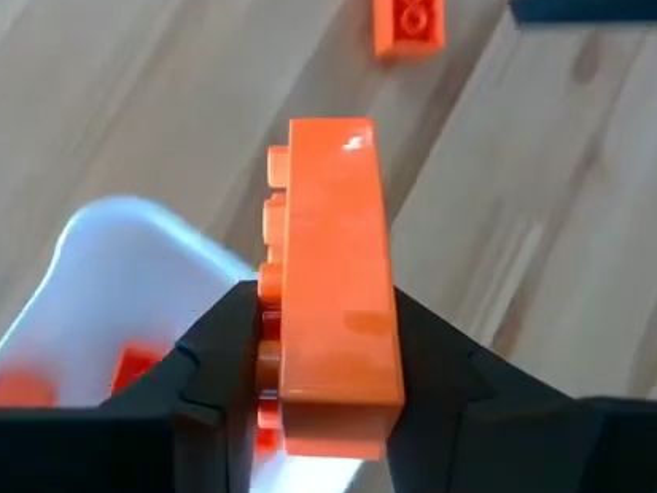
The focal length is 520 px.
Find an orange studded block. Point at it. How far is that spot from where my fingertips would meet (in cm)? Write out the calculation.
Where the fingertips would meet: pixel (315, 309), depth ≈ 11.0 cm
Orange studded block: pixel (336, 295), depth ≈ 8.5 cm
Forward = object depth - fingertip depth = 8.5 - 11.0 = -2.5 cm
Right of the fingertips ≈ 0.1 cm
Down from the fingertips ≈ -0.7 cm
Straight-line distance = sqrt(forward^2 + right^2 + down^2) = sqrt((-2.5)^2 + 0.1^2 + (-0.7)^2) = 2.6 cm
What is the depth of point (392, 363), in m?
0.08
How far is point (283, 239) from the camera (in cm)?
10.0
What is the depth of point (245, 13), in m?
0.28
